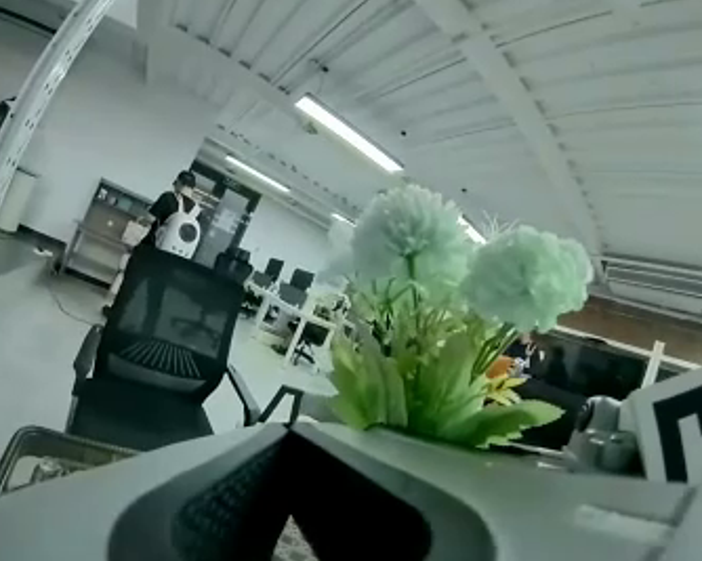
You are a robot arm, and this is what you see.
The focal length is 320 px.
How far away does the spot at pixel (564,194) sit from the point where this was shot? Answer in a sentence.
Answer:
The range from the camera to the spot at pixel (564,194) is 2.58 m.
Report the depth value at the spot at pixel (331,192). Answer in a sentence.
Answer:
From the look of it, the spot at pixel (331,192) is 5.03 m from the camera.
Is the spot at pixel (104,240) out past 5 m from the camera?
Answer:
nope
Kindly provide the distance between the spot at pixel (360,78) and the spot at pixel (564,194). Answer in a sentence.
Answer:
Going straight from the spot at pixel (360,78) to the spot at pixel (564,194) covers 2.03 m.
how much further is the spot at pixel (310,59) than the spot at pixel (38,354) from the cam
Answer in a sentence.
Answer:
Relative to the spot at pixel (38,354), the spot at pixel (310,59) is further back by 1.11 m.
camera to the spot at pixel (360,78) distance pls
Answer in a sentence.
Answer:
Relative to the camera, the spot at pixel (360,78) sits at a depth of 2.52 m.
